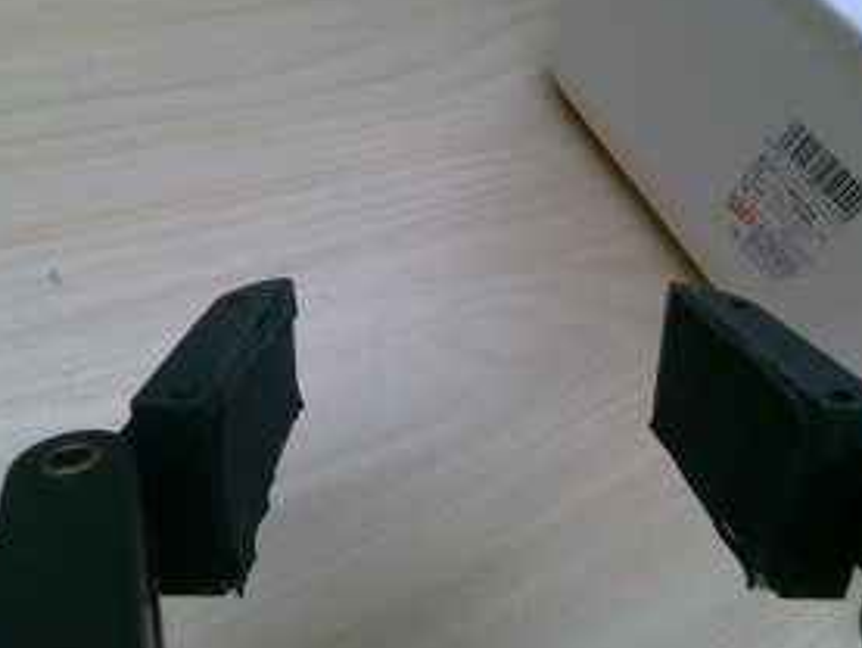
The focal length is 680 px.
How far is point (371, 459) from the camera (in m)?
0.160
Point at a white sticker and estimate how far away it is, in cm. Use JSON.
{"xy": [801, 197], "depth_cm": 15.4}
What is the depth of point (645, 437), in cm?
17.3
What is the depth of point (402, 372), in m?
0.174
